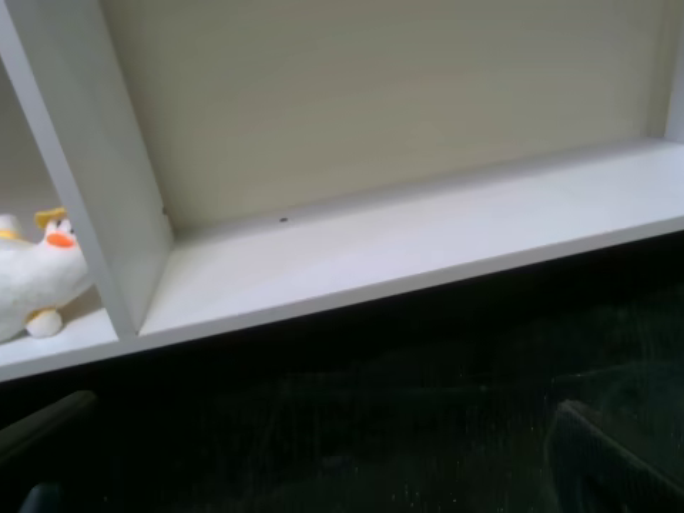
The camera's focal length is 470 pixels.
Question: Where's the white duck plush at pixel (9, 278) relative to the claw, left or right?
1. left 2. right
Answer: 1

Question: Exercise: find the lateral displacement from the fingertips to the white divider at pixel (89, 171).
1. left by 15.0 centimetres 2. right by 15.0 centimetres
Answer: 1

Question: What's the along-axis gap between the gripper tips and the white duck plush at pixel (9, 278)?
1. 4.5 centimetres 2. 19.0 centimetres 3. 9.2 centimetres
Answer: 2

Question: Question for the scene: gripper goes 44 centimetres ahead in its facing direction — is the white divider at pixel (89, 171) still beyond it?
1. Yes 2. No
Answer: 2

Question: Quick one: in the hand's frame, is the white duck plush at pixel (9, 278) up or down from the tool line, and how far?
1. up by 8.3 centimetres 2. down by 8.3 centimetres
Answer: 2

